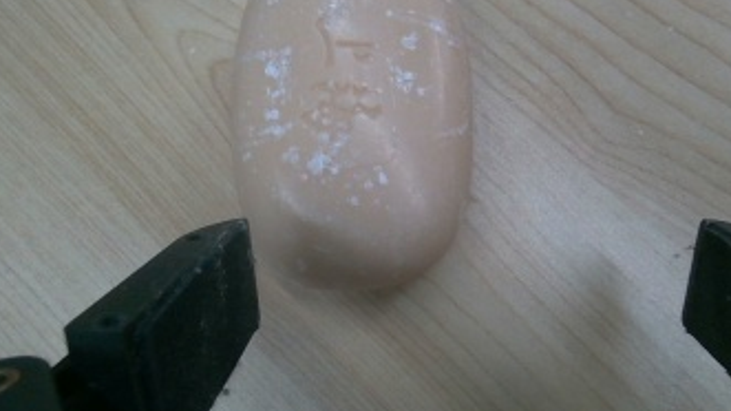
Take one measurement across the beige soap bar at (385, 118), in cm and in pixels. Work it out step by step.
Real size ~ 5.4 cm
Endpoints: (232, 118), (469, 118)
Size in the image = 469 - 232 = 237 px
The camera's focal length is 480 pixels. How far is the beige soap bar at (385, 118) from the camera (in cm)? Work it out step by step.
Distance from the camera = focal length * real size / size in the image = 480 * 5.4 / 237 = 10.9 cm
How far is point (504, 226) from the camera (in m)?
0.125
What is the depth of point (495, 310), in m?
0.121
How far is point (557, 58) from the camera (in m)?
0.134
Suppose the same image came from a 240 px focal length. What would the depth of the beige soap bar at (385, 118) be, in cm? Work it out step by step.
Distance from the camera = focal length * real size / size in the image = 240 * 5.4 / 237 = 5.5 cm
